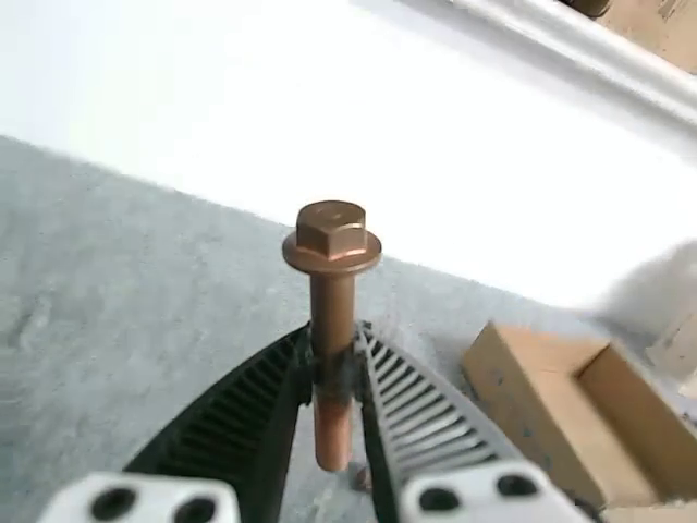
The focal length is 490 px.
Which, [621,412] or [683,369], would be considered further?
[683,369]

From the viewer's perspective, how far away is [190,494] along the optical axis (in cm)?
6.9

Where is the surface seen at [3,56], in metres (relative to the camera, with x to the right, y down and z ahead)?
(-0.272, -0.163, 0.385)

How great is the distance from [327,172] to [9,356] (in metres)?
0.294

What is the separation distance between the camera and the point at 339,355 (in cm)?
11.4

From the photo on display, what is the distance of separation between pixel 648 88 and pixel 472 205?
18.7 centimetres

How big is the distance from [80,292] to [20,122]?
0.187 meters

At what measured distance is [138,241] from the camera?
0.402 m

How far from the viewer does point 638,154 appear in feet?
1.662

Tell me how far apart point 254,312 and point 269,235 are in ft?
0.417

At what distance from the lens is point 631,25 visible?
18.38 inches

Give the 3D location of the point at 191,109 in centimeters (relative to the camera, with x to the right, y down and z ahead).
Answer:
(-13.5, -13.1, 42.4)

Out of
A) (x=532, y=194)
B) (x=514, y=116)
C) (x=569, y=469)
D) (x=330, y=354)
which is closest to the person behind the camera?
(x=330, y=354)

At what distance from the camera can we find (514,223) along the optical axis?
53.0 centimetres

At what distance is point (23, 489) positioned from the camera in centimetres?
21.7

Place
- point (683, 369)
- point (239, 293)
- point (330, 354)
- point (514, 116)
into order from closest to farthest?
point (330, 354), point (239, 293), point (514, 116), point (683, 369)

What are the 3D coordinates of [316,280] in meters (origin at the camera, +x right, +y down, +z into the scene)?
(-0.007, 0.004, 0.104)

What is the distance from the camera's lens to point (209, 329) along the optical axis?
0.349m

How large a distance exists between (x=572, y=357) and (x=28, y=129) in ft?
1.680

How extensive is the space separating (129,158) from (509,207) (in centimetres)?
37.5

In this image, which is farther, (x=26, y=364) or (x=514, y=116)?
(x=514, y=116)

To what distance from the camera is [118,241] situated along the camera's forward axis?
391 mm

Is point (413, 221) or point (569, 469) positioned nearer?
point (569, 469)
